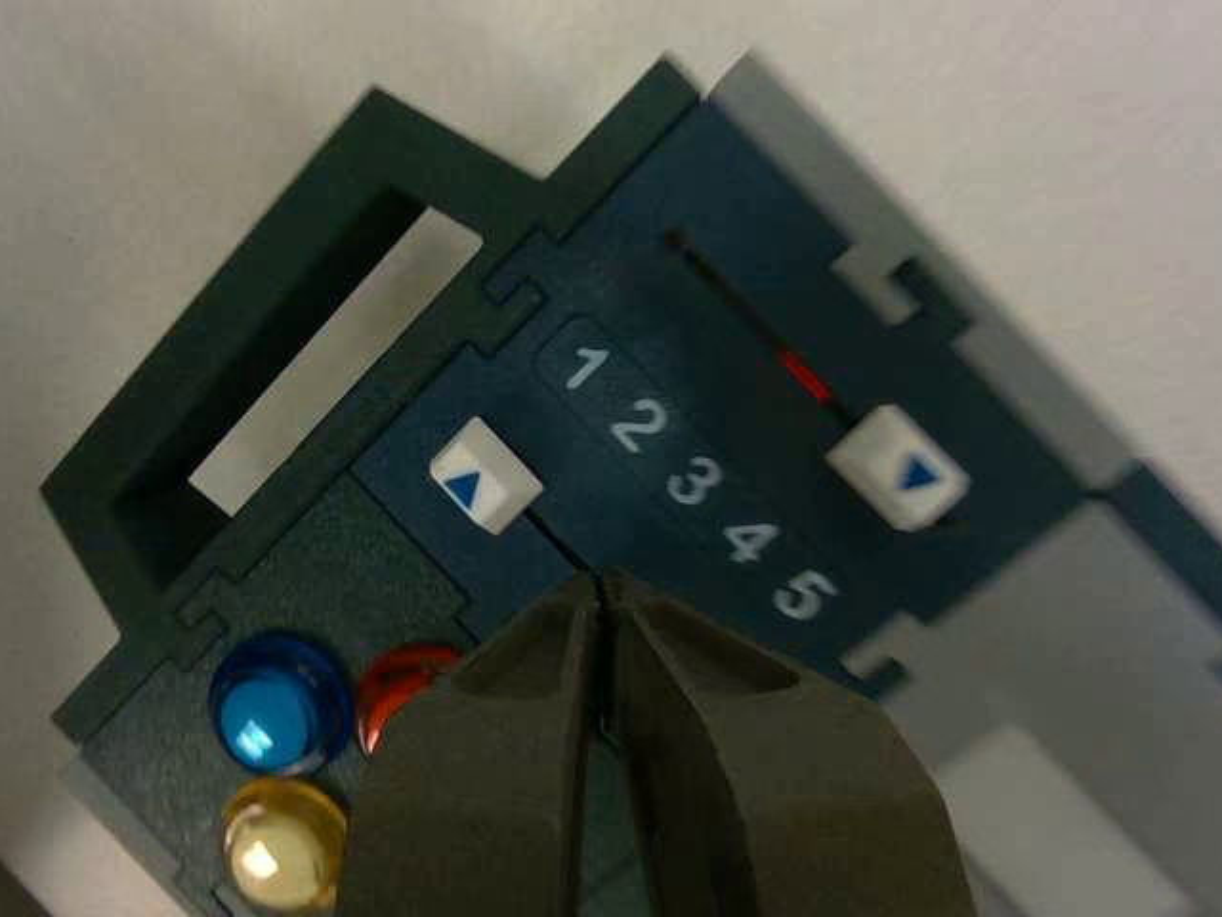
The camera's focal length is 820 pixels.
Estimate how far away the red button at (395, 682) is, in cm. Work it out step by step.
Real size ≈ 2.2 cm
Edge pixels: (357, 723), (432, 643)
Apparent size = √((432 - 357)² + (723 - 643)²) = 110 px
Depth = focal length × real size / apparent size = 820 × 2.2 / 110 = 16.4 cm
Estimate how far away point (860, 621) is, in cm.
15.3
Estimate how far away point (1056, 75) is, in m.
0.21
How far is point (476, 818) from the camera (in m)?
0.07
